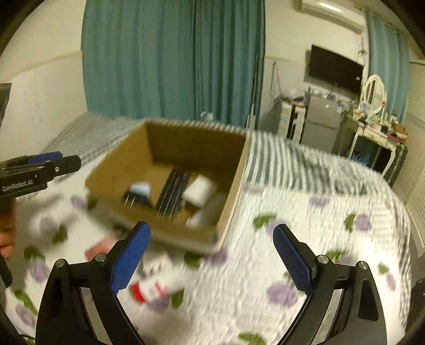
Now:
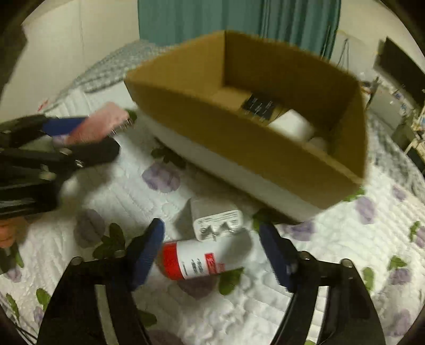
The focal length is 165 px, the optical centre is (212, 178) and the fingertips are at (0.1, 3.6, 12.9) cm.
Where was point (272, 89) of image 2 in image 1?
[187, 159]
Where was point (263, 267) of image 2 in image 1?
[195, 287]
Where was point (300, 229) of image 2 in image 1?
[217, 258]
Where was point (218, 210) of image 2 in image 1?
[155, 258]
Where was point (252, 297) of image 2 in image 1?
[192, 307]
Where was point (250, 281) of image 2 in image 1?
[189, 297]
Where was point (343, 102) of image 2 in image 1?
[237, 158]
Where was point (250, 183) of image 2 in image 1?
[171, 239]
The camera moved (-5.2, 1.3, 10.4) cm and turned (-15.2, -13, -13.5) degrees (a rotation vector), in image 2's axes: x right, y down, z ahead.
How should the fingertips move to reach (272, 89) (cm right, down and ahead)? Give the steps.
Match in image 1: (187, 159)
Lens distortion: too large to triangulate
Depth by eye ≈ 22.7 cm
Right of the camera ≈ 9.8 cm
Down from the camera ≈ -14.6 cm
Offset = (right, down, depth) - fingertips = (9.8, -14.6, 22.7) - (0.1, 3.6, 12.9) = (9.7, -18.2, 9.8) cm
Is that point where the fingertips would close? no
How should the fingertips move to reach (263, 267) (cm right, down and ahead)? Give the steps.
Match in image 1: (195, 287)
Lens distortion: too large to triangulate
Depth by eye ≈ 12.9 cm
Right of the camera ≈ 4.7 cm
Down from the camera ≈ 8.1 cm
Offset = (right, down, depth) - fingertips = (4.7, 8.1, 12.9) - (0.1, 3.6, 12.9) = (4.6, 4.5, 0.0) cm
Is that point where the fingertips would close? no
